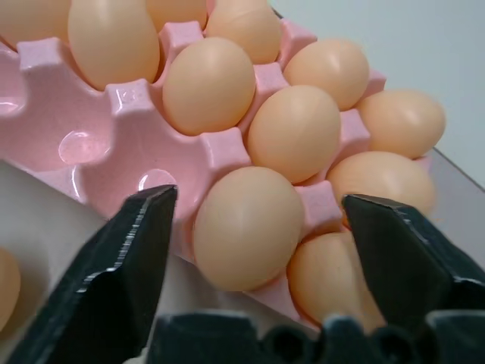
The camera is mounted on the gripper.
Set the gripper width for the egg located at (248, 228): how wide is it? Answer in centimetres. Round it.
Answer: Probably around 4 cm.
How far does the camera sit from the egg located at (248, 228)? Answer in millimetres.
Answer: Roughly 97 mm.
